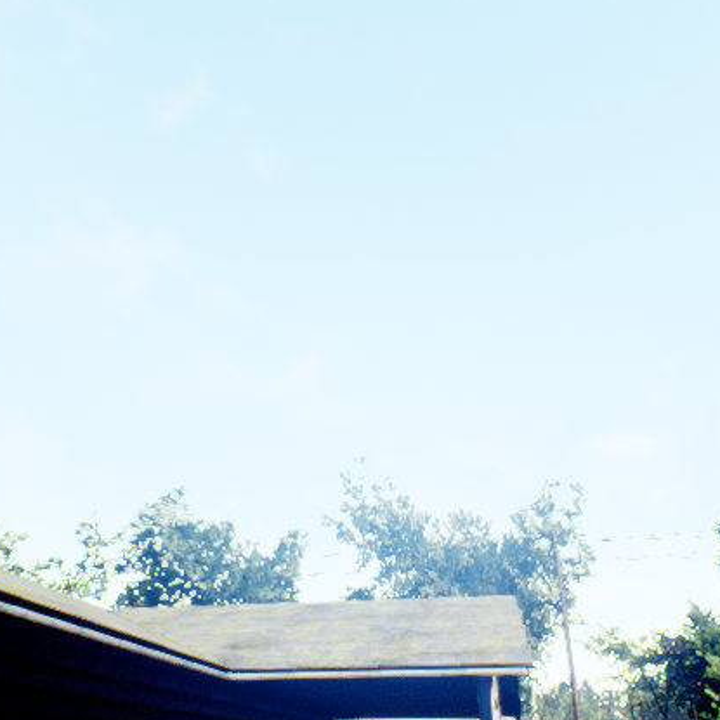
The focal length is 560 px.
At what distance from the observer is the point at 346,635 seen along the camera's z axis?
31.3 feet

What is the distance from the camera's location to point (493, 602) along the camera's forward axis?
39.0ft

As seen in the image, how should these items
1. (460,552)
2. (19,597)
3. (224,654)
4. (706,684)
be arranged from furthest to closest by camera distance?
(706,684) > (460,552) > (224,654) > (19,597)

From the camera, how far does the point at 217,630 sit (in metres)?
10.9

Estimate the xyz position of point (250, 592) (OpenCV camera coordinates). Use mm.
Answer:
(-14772, 33490, 76974)

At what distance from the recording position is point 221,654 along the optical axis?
28.9 feet

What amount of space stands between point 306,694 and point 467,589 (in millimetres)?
65203

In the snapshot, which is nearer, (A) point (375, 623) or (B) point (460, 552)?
(A) point (375, 623)

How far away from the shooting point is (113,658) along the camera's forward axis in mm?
7425

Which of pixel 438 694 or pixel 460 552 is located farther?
pixel 460 552

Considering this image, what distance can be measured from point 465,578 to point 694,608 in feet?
122

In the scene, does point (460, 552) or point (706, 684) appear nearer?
point (460, 552)

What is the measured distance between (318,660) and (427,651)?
1.64 metres

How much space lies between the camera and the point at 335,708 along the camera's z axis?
13.5m

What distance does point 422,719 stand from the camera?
632 inches

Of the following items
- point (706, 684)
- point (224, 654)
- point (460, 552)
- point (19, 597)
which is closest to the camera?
point (19, 597)

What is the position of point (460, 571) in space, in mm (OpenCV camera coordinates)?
(7787, 16490, 40002)

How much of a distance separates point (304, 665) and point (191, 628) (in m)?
4.57

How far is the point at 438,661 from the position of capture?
24.2 ft

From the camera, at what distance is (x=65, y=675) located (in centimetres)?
676

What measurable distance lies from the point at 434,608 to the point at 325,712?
5576mm

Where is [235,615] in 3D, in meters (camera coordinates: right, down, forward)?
(-2.80, 6.06, 12.72)

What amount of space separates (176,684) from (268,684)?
1.59 m
